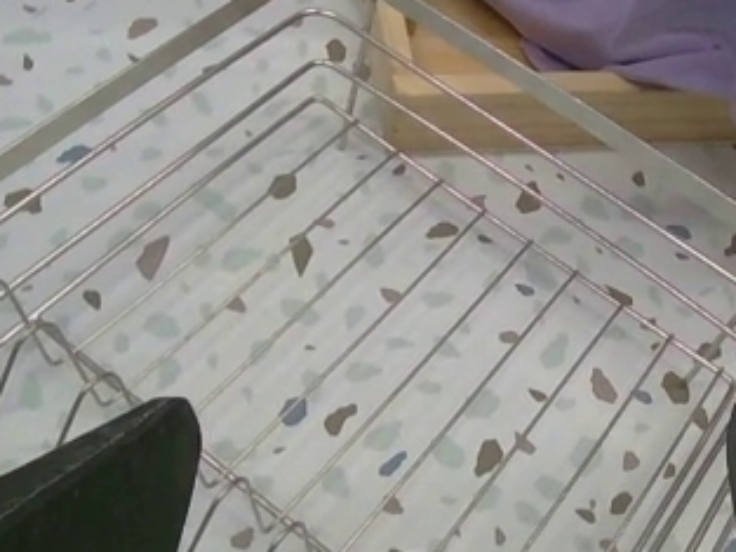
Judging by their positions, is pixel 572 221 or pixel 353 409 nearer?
pixel 353 409

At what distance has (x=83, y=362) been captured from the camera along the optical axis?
45.3cm

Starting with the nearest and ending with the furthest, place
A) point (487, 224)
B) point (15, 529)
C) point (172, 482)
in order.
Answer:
point (15, 529), point (172, 482), point (487, 224)

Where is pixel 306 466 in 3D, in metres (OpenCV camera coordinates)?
(-0.027, 0.088, 0.433)

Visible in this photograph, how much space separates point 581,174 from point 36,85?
1.026 ft

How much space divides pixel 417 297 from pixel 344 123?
0.124m

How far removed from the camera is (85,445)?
0.410ft

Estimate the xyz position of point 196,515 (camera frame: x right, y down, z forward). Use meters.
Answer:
(-0.074, 0.105, 0.418)

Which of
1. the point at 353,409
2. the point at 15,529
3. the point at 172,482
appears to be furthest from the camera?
the point at 353,409

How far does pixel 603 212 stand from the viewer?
528 millimetres

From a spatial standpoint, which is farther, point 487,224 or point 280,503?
point 487,224

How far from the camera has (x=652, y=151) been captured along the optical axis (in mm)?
407

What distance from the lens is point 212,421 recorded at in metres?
0.442

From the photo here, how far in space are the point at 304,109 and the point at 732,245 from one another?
267mm

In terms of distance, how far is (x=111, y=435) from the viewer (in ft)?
0.424

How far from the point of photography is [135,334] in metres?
0.463

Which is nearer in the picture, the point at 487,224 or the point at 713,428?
the point at 713,428

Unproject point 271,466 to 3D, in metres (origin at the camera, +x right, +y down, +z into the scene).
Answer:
(-0.043, 0.087, 0.432)

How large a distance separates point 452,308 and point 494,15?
226 millimetres

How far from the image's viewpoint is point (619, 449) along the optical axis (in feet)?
1.465

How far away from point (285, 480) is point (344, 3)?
12.73 inches

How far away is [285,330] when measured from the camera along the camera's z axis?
0.466 m

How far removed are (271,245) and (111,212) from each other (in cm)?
8.2
